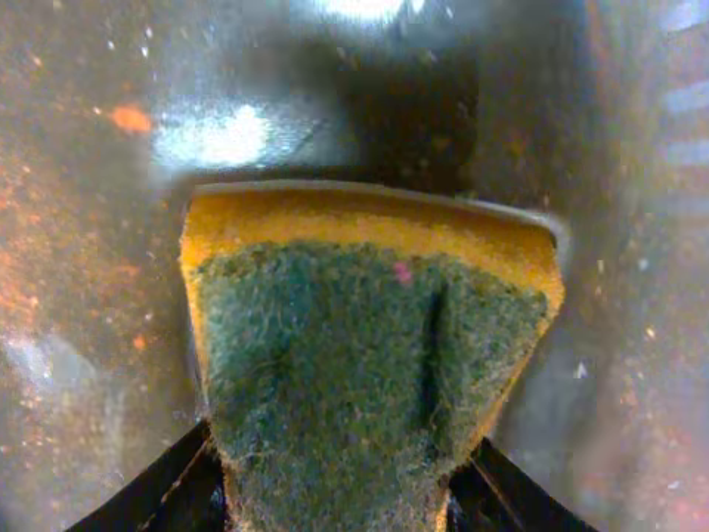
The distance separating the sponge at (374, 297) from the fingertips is 4.1 centimeters.
